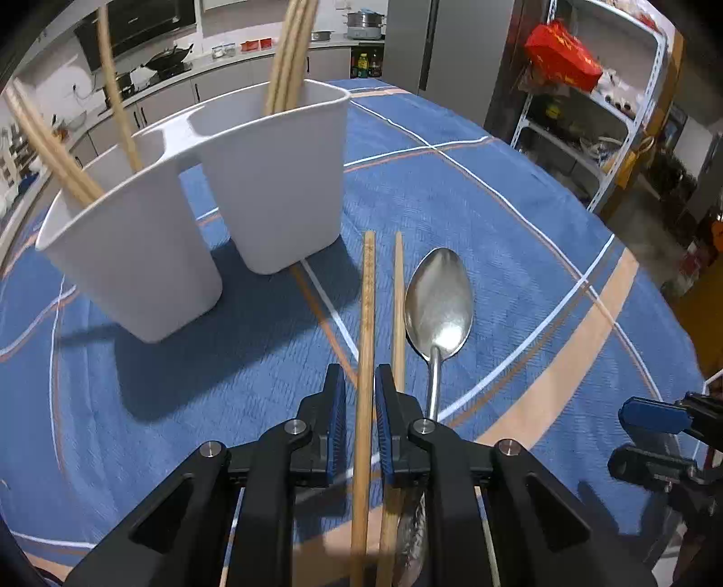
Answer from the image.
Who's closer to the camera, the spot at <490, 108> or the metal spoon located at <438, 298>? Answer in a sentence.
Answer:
Measured from the camera, the closer of the spot at <490, 108> and the metal spoon located at <438, 298> is the metal spoon located at <438, 298>.
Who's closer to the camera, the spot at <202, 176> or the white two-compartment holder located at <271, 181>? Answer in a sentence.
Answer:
Measured from the camera, the closer of the spot at <202, 176> and the white two-compartment holder located at <271, 181> is the white two-compartment holder located at <271, 181>.
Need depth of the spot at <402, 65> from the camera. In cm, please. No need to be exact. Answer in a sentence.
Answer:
Relative to the camera, the spot at <402, 65> sits at a depth of 123 centimetres.
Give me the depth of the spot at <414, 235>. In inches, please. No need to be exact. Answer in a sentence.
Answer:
From the viewpoint of this photo, the spot at <414, 235> is 7 inches away.
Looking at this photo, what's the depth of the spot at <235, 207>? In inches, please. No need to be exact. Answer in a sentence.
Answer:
In this image, the depth of the spot at <235, 207> is roughly 4 inches.
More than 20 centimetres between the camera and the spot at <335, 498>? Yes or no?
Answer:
No
